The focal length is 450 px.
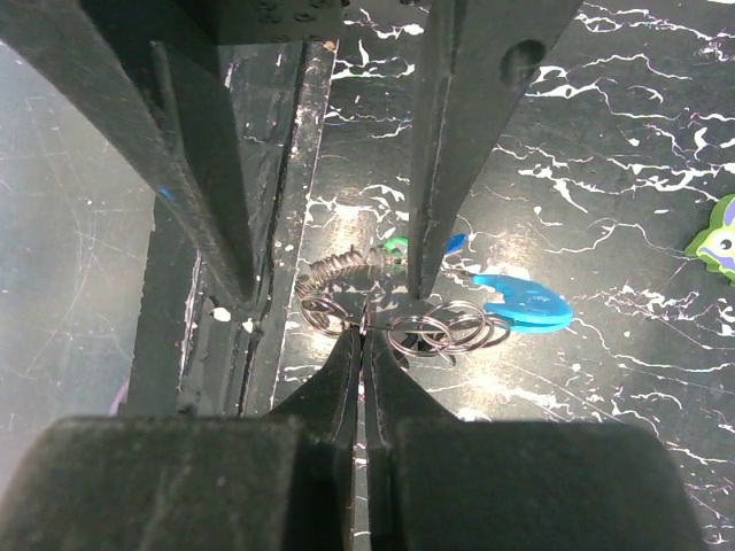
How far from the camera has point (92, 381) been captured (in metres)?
0.462

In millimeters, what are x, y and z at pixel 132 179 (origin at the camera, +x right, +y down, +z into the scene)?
(-230, -98, 436)

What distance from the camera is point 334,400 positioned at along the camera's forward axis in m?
0.086

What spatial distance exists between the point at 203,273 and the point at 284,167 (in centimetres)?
12.8

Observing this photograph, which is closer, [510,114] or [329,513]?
[329,513]

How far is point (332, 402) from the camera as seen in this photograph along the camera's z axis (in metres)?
0.086

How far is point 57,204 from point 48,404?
0.212 meters

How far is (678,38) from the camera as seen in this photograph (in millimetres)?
348

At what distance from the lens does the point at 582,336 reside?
0.376m

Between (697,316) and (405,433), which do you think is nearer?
(405,433)

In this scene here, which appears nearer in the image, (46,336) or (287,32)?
(287,32)

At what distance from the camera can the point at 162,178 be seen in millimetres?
101

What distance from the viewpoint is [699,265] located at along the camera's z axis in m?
0.357

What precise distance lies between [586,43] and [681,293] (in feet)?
0.710

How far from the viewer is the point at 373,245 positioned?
40.0cm

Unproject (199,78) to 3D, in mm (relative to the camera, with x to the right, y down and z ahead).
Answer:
(-39, -47, 104)

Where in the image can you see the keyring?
(441, 330)

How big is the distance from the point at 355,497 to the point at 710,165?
15.95 inches
